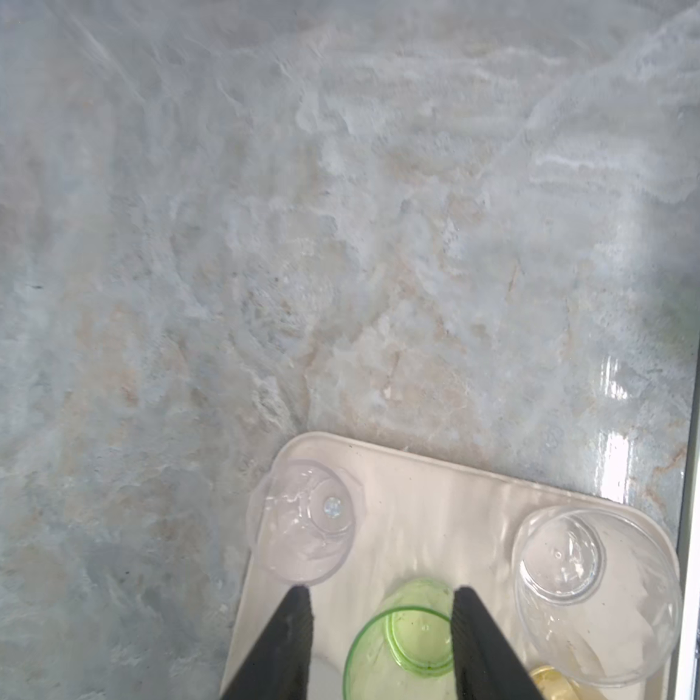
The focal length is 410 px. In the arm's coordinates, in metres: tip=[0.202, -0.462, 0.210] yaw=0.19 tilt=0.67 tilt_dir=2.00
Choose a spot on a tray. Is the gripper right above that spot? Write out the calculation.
Tray: pixel (442, 491)
Going straight down, the gripper lands at: (439, 502)
Offset right in the picture ≈ 0.002 m
Offset up in the picture ≈ 0.007 m
Picture right, in the arm's axes = (cos(yaw), sin(yaw)) = (cos(0.19), sin(0.19)) = (0.982, 0.189)
Picture up, in the arm's axes = (-sin(yaw), cos(yaw)) = (-0.189, 0.982)
Move = offset right * picture right + offset up * picture up = 0.002 * (0.982, 0.189) + 0.007 * (-0.189, 0.982) = (0.001, 0.007) m
Goal = tip + move = (0.202, -0.462) + (0.001, 0.007) = (0.203, -0.455) m
Length of the move = sqrt(0.001^2 + 0.007^2) = 0.007 m
Lined up (within 0.02 m)? 0.007 < 0.02, so yes
